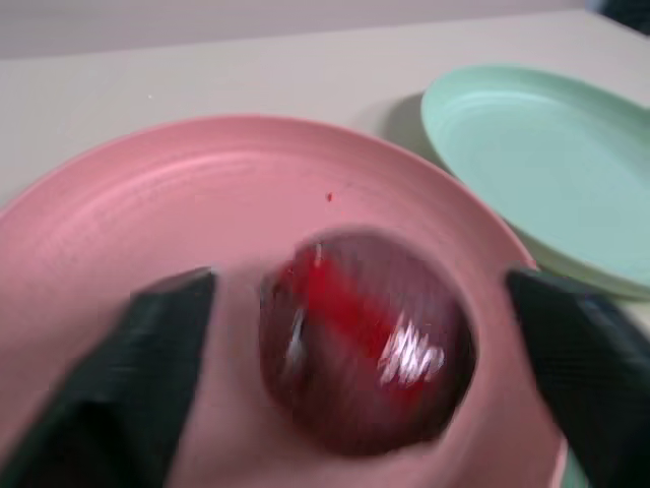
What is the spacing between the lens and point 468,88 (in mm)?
261

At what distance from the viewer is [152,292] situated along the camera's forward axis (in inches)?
3.02

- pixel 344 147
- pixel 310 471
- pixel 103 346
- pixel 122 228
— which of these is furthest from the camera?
pixel 344 147

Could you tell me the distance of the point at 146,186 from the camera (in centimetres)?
16.6

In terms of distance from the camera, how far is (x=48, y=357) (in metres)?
0.119

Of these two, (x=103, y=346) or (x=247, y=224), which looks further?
(x=247, y=224)

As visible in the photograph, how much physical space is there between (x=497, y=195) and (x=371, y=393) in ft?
0.522

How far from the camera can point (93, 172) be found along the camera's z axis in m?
0.154

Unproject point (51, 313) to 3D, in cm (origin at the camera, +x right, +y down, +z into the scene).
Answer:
(-8.8, 2.2, 12.7)

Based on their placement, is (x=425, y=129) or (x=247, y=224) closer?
(x=247, y=224)

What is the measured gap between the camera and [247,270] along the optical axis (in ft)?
0.502

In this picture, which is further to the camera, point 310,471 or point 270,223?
point 270,223

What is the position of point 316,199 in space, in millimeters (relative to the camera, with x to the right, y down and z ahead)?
(-4, -21, 184)

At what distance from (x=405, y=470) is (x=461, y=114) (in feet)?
0.693

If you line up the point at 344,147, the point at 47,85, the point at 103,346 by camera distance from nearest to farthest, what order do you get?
the point at 103,346, the point at 344,147, the point at 47,85

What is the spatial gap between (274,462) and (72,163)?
128 mm

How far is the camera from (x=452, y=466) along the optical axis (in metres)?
0.110

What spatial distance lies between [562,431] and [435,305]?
3.4 cm

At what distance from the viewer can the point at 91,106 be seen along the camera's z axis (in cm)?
21.9

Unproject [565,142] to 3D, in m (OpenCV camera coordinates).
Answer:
(0.158, -0.067, 0.261)

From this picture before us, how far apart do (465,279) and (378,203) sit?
52mm

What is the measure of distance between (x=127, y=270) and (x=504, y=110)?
25.1 centimetres

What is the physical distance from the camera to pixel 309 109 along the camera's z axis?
24.6 centimetres
